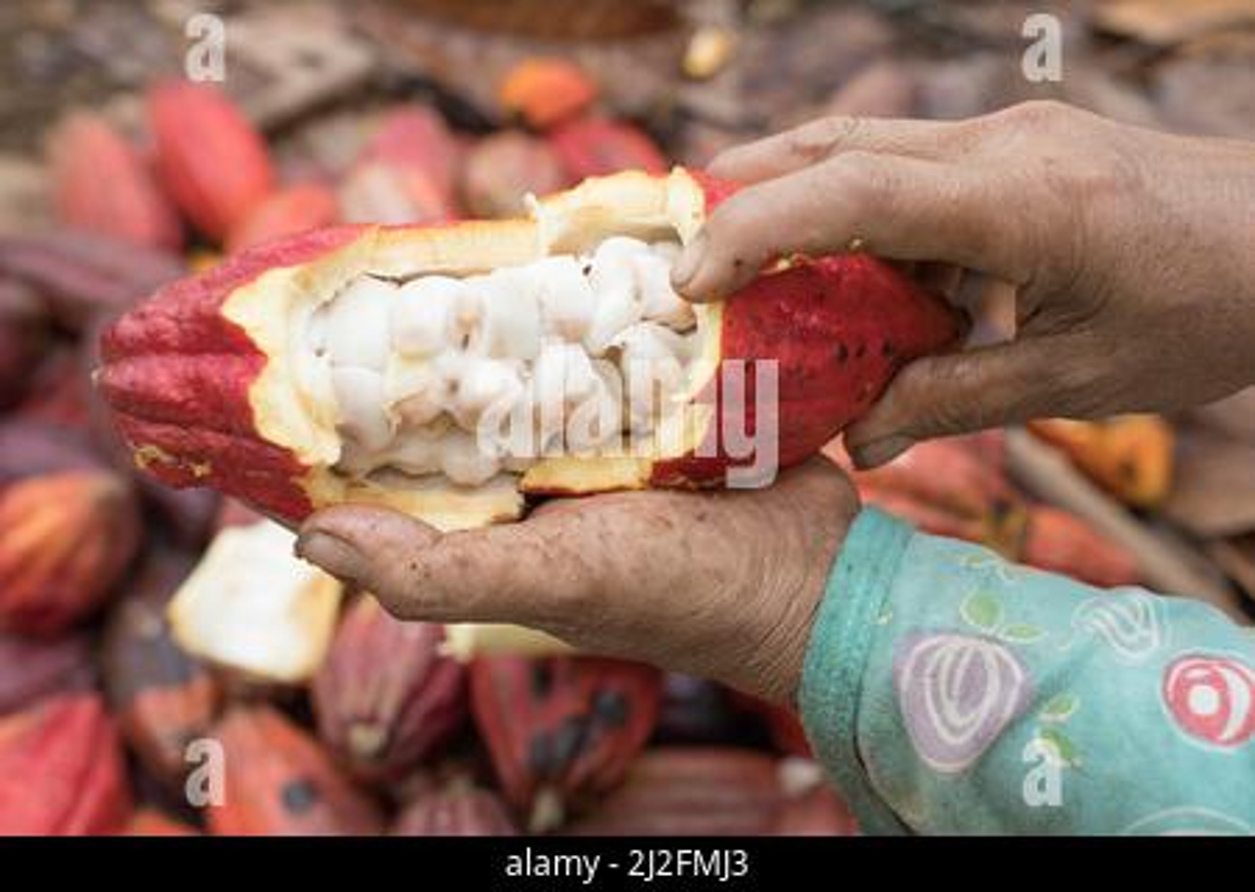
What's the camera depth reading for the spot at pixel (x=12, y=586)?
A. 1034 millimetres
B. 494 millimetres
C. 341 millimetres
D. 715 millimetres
D. 715 millimetres
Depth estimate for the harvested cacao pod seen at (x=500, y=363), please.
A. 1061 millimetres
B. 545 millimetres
B. 545 millimetres
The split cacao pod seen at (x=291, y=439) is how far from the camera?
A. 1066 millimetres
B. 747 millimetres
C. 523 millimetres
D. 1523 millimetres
C. 523 millimetres
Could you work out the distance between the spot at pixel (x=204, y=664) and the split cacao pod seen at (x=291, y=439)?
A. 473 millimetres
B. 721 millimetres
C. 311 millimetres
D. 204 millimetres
D. 204 millimetres
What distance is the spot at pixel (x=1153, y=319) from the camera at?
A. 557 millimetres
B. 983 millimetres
A. 557 millimetres
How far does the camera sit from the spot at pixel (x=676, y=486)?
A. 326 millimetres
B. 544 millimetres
B. 544 millimetres
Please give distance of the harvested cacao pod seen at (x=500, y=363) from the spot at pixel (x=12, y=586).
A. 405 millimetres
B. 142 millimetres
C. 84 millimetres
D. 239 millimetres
D. 239 millimetres
